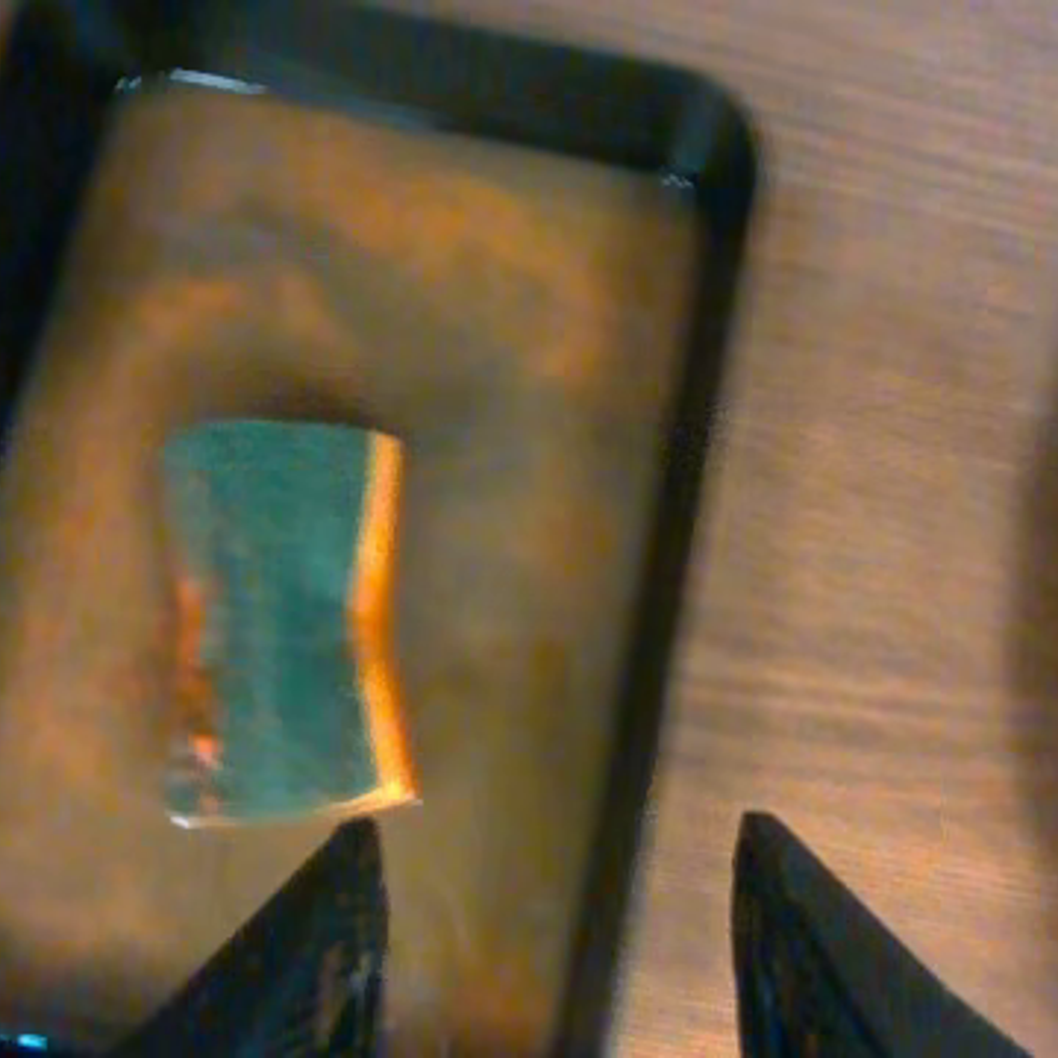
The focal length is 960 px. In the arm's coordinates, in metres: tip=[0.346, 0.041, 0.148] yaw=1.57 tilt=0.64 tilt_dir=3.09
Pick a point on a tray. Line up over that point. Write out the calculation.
Tray: pixel (436, 77)
Where the gripper would land: (538, 768)
Gap right in the picture ≈ -0.030 m
Gap up in the picture ≈ 0.180 m
Picture right, in the arm's axes = (cos(yaw), sin(yaw)) = (cos(1.57), sin(1.57)) = (0.001, 1.000)
Picture up, in the arm's axes = (-sin(yaw), cos(yaw)) = (-1.000, 0.001)
Move = gap right * picture right + gap up * picture up = -0.030 * (0.001, 1.000) + 0.180 * (-1.000, 0.001) = (-0.180, -0.030) m
Goal = tip + move = (0.346, 0.041) + (-0.180, -0.030) = (0.166, 0.011) m
Length of the move = sqrt((-0.180)^2 + (-0.030)^2) = 0.182 m
Lined up before the move (within 0.02 m)? 0.182 >= 0.02, so no
